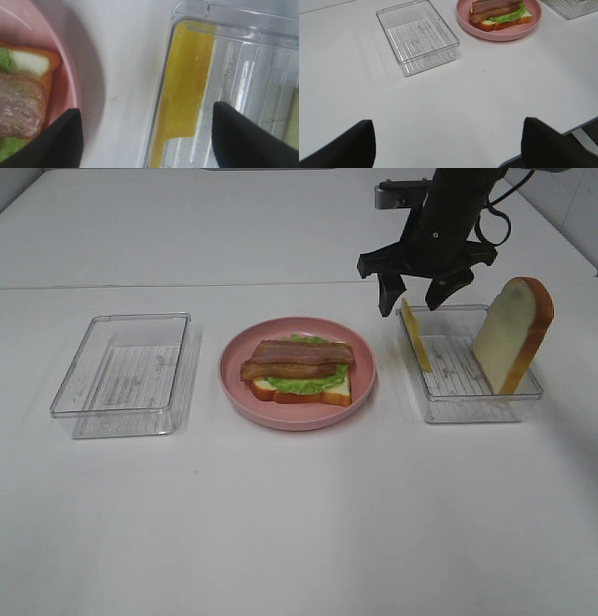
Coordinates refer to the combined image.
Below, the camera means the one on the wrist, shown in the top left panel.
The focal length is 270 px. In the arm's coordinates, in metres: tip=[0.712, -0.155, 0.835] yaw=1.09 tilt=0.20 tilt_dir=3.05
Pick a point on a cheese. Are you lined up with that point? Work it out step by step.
Cheese: pixel (184, 85)
Spot straight below the gripper: (149, 72)
Error right in the picture ≈ 0.027 m
Error up in the picture ≈ -0.006 m
Picture right, in the arm's axes = (cos(yaw), sin(yaw)) = (cos(1.09), sin(1.09)) = (0.462, 0.887)
Picture up, in the arm's axes = (-sin(yaw), cos(yaw)) = (-0.887, 0.462)
Move = error right × picture right + error up × picture up = 0.027 × (0.462, 0.887) + (-0.006) × (-0.887, 0.462) = (0.018, 0.021) m
New position = tip + move = (0.712, -0.155) + (0.018, 0.021) = (0.730, -0.134) m
Distance to move = √(0.018² + 0.021²) = 0.028 m
Lined up (within 0.02 m)? 0.028 ≥ 0.02, so no
